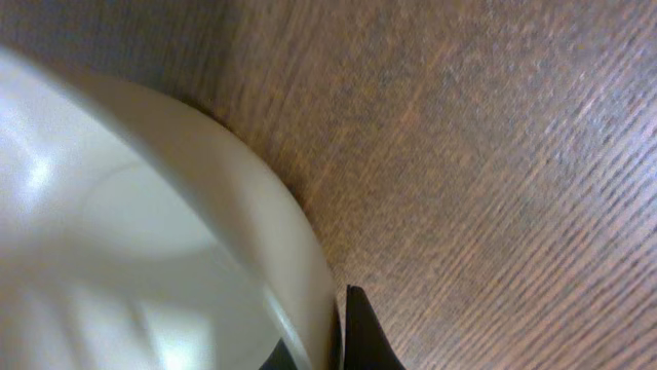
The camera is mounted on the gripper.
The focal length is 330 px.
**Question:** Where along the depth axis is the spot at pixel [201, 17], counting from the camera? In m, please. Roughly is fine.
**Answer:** 0.11

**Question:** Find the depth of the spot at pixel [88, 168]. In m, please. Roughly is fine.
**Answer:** 0.13

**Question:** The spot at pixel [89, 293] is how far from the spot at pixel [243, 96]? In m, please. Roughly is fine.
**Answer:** 0.11

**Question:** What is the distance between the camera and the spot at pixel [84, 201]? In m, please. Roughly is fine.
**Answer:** 0.13

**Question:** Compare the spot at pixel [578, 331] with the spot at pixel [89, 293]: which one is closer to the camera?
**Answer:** spot at pixel [578, 331]

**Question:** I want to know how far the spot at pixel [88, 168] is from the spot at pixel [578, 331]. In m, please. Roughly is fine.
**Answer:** 0.18

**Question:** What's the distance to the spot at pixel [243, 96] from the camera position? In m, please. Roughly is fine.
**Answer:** 0.11

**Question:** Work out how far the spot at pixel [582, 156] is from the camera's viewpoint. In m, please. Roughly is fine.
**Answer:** 0.09

